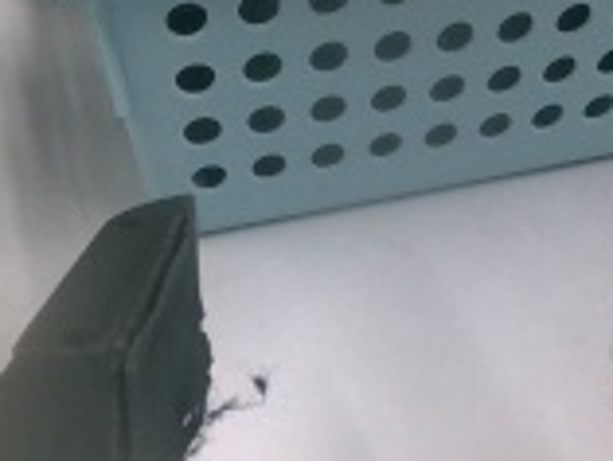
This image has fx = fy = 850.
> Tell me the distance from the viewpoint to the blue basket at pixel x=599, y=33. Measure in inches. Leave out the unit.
8.0
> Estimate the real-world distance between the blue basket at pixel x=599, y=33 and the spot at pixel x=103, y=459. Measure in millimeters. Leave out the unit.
172
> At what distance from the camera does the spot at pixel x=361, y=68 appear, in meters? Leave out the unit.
0.195
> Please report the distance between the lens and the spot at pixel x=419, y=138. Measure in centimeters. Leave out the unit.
21.7
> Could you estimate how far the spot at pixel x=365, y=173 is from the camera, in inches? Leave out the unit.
8.8
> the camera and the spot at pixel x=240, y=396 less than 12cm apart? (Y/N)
N
